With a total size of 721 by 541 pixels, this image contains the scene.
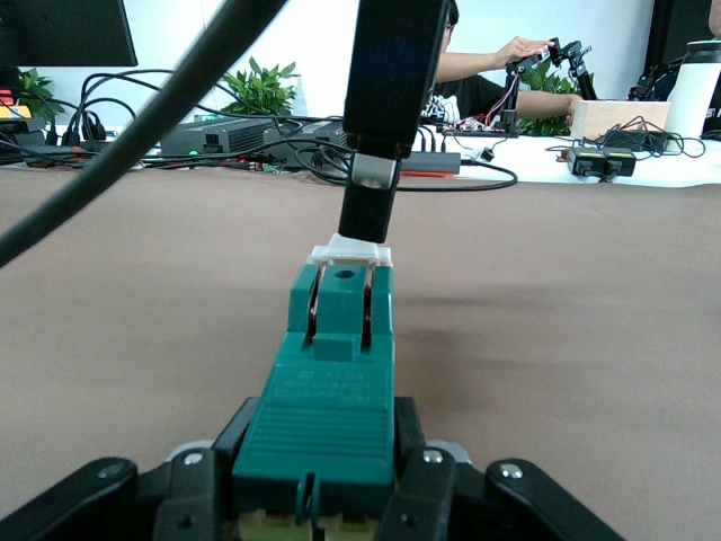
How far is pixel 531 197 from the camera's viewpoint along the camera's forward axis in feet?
1.675

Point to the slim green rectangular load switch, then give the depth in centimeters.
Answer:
(326, 389), 14.4 centimeters

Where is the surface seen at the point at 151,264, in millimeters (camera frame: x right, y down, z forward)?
(-156, -8, 319)

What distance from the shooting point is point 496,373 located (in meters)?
0.204

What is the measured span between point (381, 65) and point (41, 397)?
7.79 inches

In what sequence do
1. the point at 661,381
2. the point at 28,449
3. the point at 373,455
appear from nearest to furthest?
1. the point at 373,455
2. the point at 28,449
3. the point at 661,381

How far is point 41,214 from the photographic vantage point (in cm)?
13.0

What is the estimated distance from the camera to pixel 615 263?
0.329 m

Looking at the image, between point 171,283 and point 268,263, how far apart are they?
6.8 centimetres

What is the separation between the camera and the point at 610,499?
142 millimetres

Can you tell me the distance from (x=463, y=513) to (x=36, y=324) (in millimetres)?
248

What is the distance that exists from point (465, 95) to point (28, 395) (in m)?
1.783

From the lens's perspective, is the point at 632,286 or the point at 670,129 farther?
the point at 670,129

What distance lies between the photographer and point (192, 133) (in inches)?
27.13

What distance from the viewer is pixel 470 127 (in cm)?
122.1

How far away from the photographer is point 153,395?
188mm

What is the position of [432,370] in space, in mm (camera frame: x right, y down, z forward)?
(32, 45, 206)

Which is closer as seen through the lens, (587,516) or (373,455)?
(587,516)
